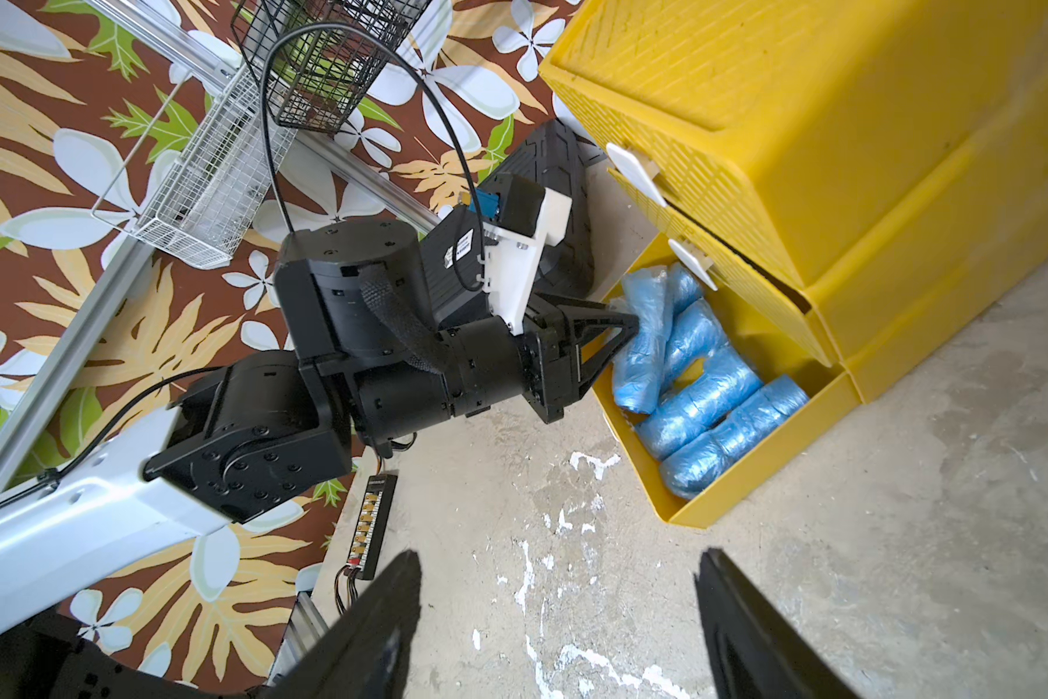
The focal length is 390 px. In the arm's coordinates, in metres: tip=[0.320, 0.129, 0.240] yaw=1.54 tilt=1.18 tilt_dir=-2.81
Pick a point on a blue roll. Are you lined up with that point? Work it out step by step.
Blue roll: pixel (684, 416)
Going straight down, the gripper lands at: (807, 605)
Gap right in the picture ~ -0.040 m
Gap up in the picture ~ 0.114 m
Picture right, in the arm's axes = (cos(yaw), sin(yaw)) = (cos(1.54), sin(1.54)) = (0.031, 1.000)
Picture up, in the arm's axes = (-sin(yaw), cos(yaw)) = (-1.000, 0.031)
Move = gap right * picture right + gap up * picture up = -0.040 * (0.031, 1.000) + 0.114 * (-1.000, 0.031) = (-0.115, -0.036) m
Goal = tip + move = (0.320, 0.129) + (-0.115, -0.036) = (0.205, 0.093) m
Distance to move = sqrt((-0.115)**2 + (-0.036)**2) = 0.121 m
Lined up (within 0.02 m)? 0.121 >= 0.02, so no
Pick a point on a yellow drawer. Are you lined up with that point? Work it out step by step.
Yellow drawer: pixel (793, 108)
Going straight down, the gripper lands at: (807, 605)
Gap right in the picture ~ 0.081 m, after correcting for the viewing angle (in raw pixels, the point is left of the landing spot)
Gap up in the picture ~ 0.099 m
Picture right, in the arm's axes = (cos(yaw), sin(yaw)) = (cos(1.54), sin(1.54)) = (0.031, 1.000)
Picture up, in the arm's axes = (-sin(yaw), cos(yaw)) = (-1.000, 0.031)
Move = gap right * picture right + gap up * picture up = 0.081 * (0.031, 1.000) + 0.099 * (-1.000, 0.031) = (-0.096, 0.084) m
Goal = tip + move = (0.320, 0.129) + (-0.096, 0.084) = (0.224, 0.213) m
Distance to move = sqrt((-0.096)**2 + 0.084**2) = 0.128 m
Lined up (within 0.02 m)? 0.128 >= 0.02, so no
